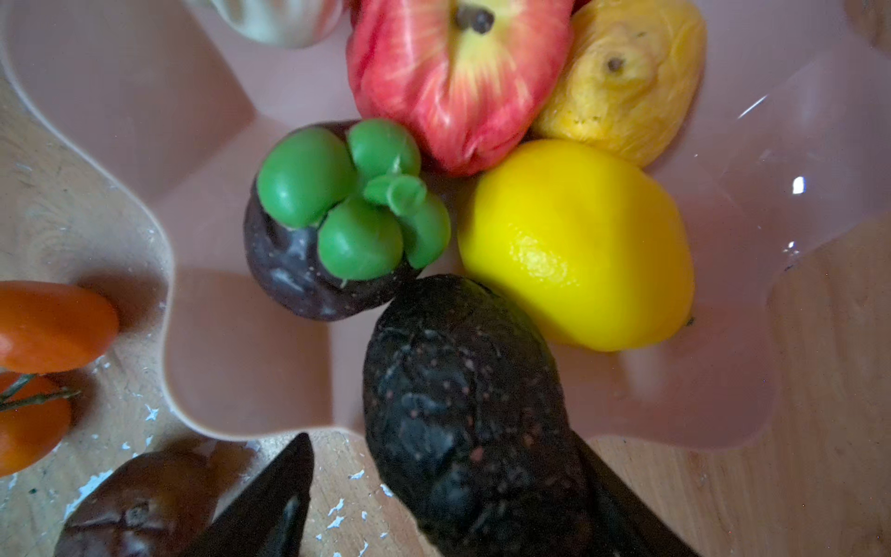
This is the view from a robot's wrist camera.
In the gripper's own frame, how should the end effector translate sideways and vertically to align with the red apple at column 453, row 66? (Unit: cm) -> The in-plane displacement from the gripper axis to the red apple at column 453, row 66 amounts to 0.4 cm to the right and 9.6 cm up.
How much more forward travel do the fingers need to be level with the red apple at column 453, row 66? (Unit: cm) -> I'd say 3.3 cm.
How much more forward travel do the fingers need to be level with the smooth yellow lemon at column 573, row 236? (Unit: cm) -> I'd say 2.3 cm.
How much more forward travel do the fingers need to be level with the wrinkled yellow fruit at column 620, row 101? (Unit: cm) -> I'd say 4.8 cm.
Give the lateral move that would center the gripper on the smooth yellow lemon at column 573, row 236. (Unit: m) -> Close to 0.039 m to the right.
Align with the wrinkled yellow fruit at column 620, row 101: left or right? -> The answer is right.
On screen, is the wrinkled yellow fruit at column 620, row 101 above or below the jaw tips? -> The wrinkled yellow fruit at column 620, row 101 appears above the jaw tips in the camera image.
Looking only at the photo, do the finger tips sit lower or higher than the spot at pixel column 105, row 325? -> The finger tips are lower in the photo.
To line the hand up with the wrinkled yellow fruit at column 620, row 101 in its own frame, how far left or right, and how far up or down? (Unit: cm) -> Shift 5.7 cm to the right and 8.9 cm up.
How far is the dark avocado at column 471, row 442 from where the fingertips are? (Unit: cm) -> That's about 3.9 cm.
